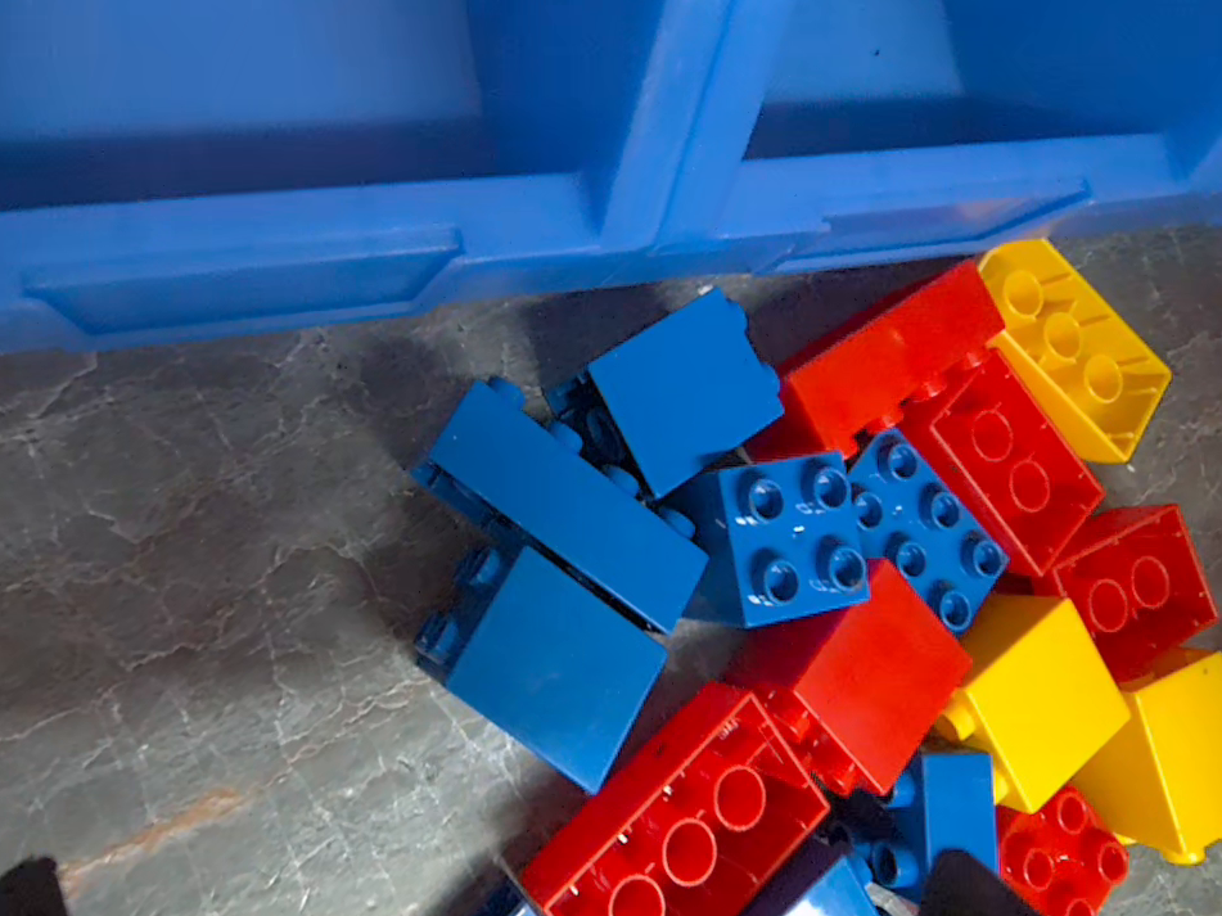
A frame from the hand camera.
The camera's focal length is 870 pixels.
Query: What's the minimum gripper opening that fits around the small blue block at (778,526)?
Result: 35 mm
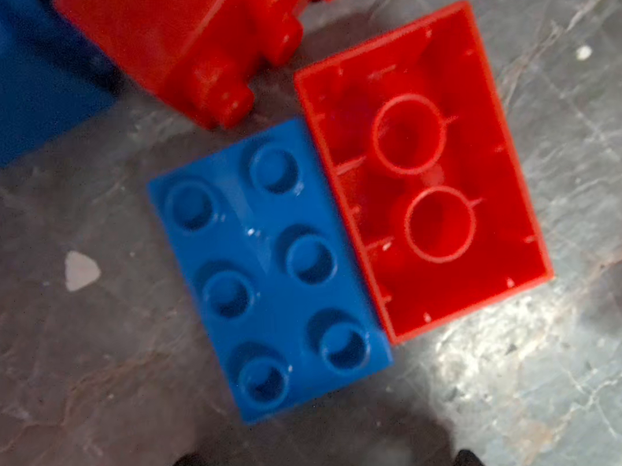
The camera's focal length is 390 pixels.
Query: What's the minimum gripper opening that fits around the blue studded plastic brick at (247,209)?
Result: 29 mm
